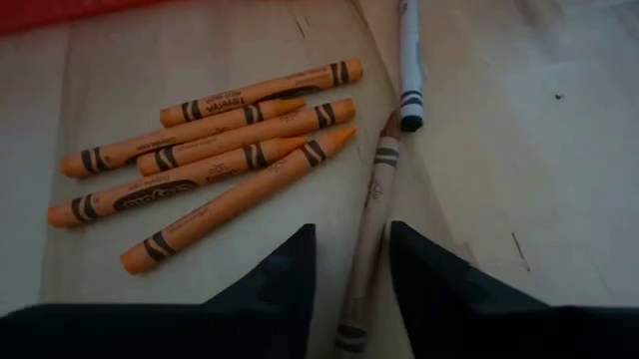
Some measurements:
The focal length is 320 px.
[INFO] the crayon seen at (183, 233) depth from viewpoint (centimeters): 10.6
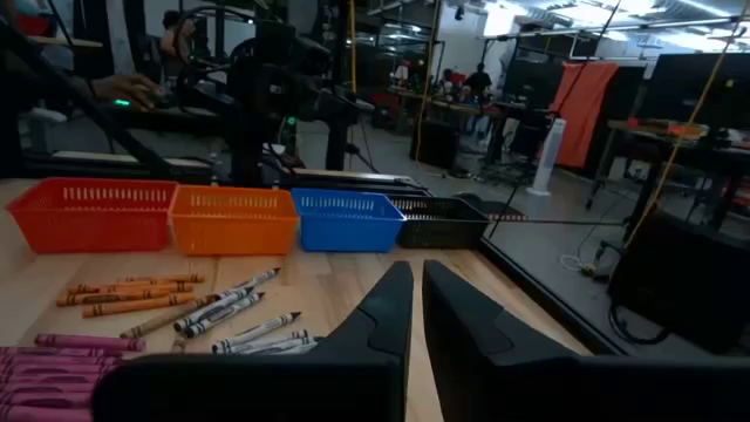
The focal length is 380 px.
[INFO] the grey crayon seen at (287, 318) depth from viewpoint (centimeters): 37.2
